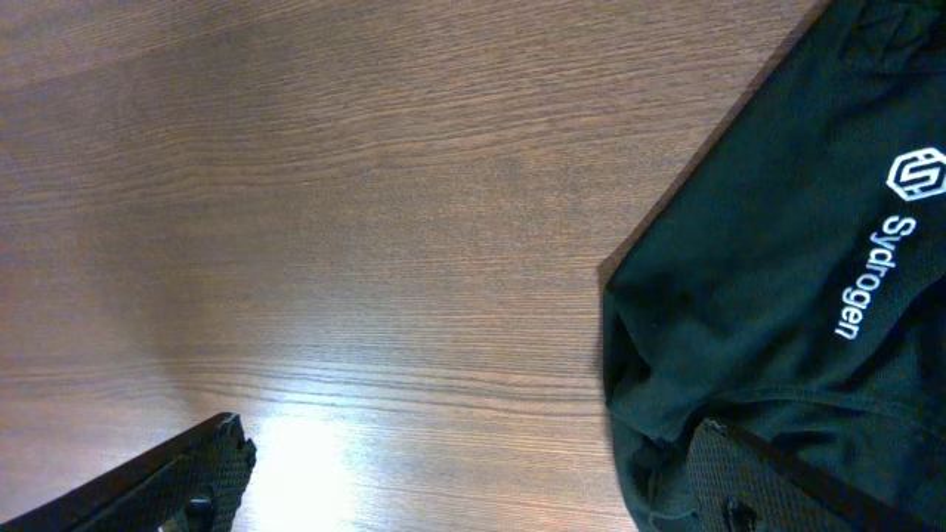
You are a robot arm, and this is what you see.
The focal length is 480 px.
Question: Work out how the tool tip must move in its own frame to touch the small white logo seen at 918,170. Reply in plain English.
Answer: Go 21 cm to the right, 2 cm up and 15 cm forward.

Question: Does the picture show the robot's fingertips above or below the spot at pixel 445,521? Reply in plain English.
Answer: In the picture, the robot's fingertips are above the spot at pixel 445,521.

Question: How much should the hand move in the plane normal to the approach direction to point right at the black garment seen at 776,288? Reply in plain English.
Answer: The alignment correction needed for the black garment seen at 776,288 in the gripper frame is 16 cm to the right and 4 cm down.

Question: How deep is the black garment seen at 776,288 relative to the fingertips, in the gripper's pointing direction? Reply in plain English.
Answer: 15 cm from the fingertips.

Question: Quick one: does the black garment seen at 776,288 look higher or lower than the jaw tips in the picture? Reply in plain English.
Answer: In the picture, the black garment seen at 776,288 appears higher than the jaw tips.

